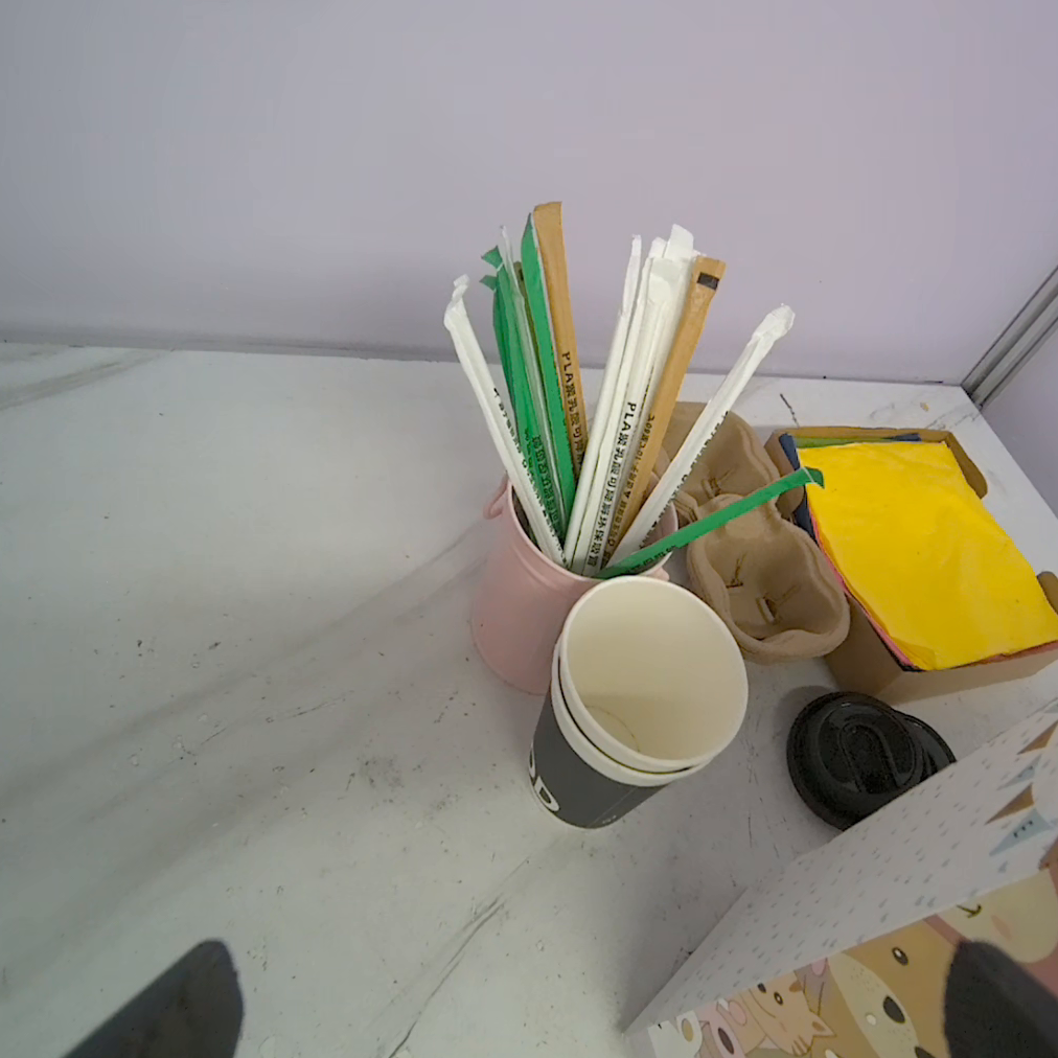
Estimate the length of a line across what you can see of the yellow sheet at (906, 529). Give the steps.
Physical span ≈ 19.0 cm
Endpoints: (848, 445), (994, 655)
Span in pixels = √((994 − 848)² + (655 − 445)²) = 256 px
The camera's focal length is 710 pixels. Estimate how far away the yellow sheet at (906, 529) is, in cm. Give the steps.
Depth = focal length × physical span / span in pixels = 710 × 19.0 / 256 = 52.7 cm
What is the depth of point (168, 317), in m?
0.502
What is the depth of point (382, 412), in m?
0.515
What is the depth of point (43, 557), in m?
0.380
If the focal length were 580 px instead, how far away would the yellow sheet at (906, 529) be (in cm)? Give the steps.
Depth = focal length × physical span / span in pixels = 580 × 19.0 / 256 = 43.0 cm
